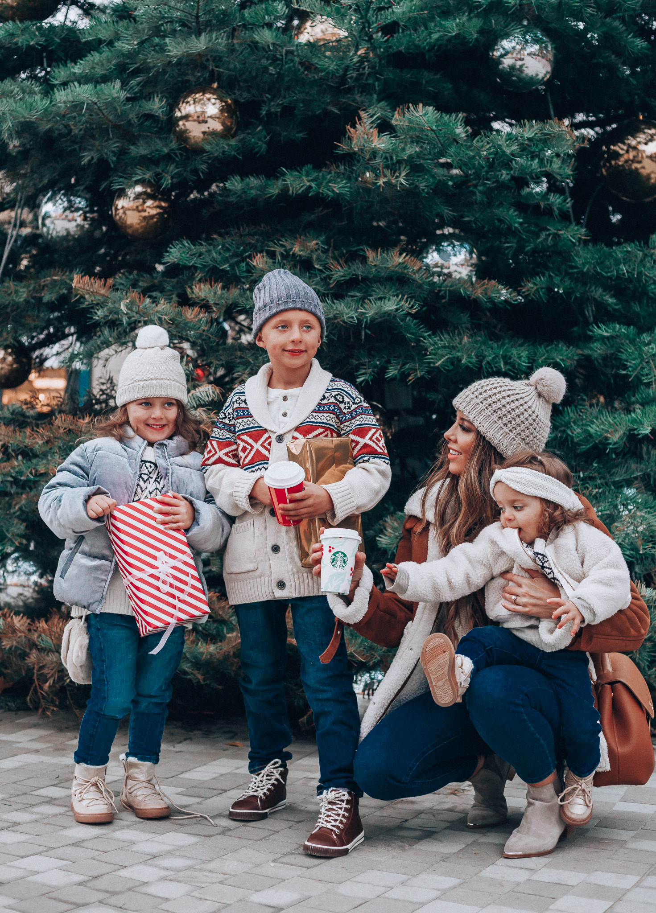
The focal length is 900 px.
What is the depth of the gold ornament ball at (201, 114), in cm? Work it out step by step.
Endpoints: (174, 117), (236, 117)
Real span: about 27.2 cm
Span in pixels = 236 - 174 = 62 px
Depth = focal length * real span / span in pixels = 900 * 27.2 / 62 = 394.8 cm
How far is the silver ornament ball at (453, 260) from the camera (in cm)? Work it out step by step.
Endpoints: (423, 260), (476, 260)
Real span: about 22.9 cm
Span in pixels = 476 - 423 = 53 px
Depth = focal length * real span / span in pixels = 900 * 22.9 / 53 = 388.9 cm
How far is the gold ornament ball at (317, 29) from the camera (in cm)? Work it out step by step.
Endpoints: (295, 31), (347, 35)
Real span: about 22.8 cm
Span in pixels = sqrt((347 - 295)^2 + (35 - 31)^2) = 52 px
Depth = focal length * real span / span in pixels = 900 * 22.8 / 52 = 394.6 cm
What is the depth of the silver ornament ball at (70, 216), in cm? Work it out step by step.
Endpoints: (38, 215), (96, 215)
Real span: about 27.9 cm
Span in pixels = 96 - 38 = 58 px
Depth = focal length * real span / span in pixels = 900 * 27.9 / 58 = 432.9 cm
